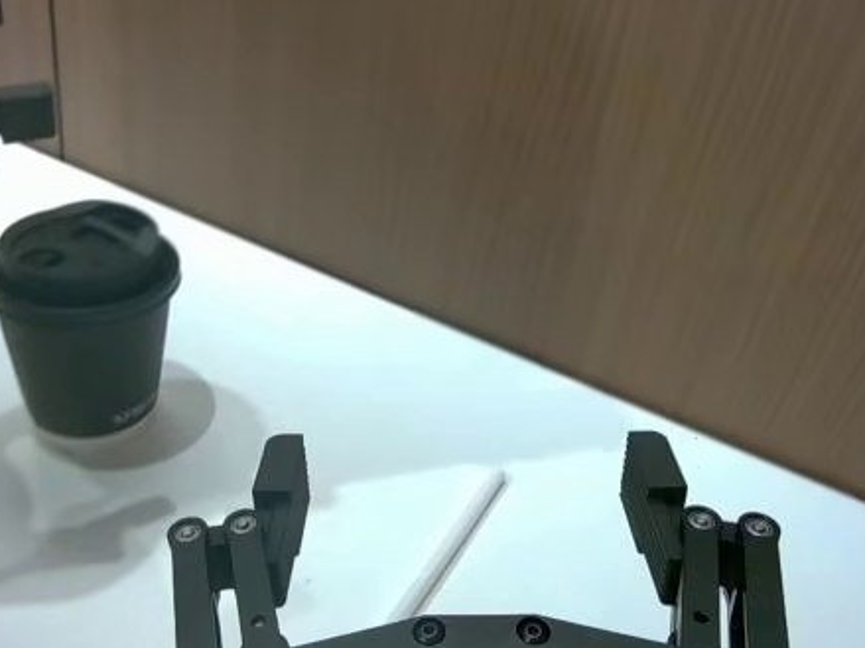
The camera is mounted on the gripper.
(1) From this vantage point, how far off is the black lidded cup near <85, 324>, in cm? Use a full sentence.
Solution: The black lidded cup near <85, 324> appears at a camera distance of 34.0 centimetres.
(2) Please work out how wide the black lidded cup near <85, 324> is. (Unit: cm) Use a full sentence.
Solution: The black lidded cup near <85, 324> is roughly 8.3 centimetres across.
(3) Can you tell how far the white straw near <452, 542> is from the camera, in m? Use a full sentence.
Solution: Relative to the camera, the white straw near <452, 542> sits at a depth of 0.381 metres.
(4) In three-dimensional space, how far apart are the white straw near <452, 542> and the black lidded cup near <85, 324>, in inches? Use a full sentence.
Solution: The 3D distance between the white straw near <452, 542> and the black lidded cup near <85, 324> comes to 7.9 inches.
